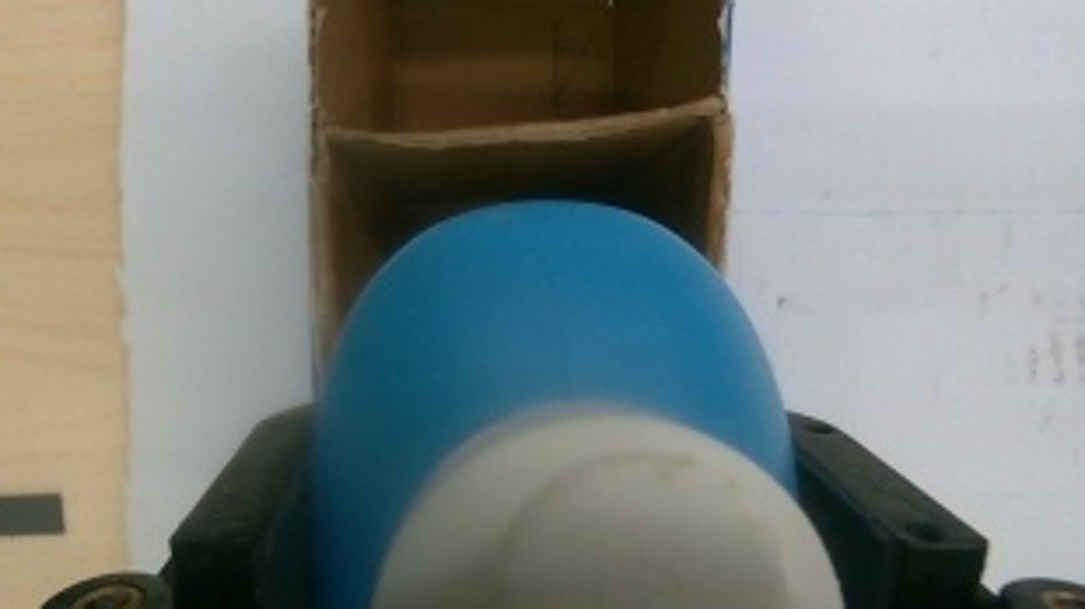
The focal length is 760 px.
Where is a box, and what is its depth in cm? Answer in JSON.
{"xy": [530, 92], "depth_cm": 33.1}
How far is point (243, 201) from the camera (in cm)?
35.4
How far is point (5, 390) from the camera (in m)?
0.377
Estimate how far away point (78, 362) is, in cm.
37.4
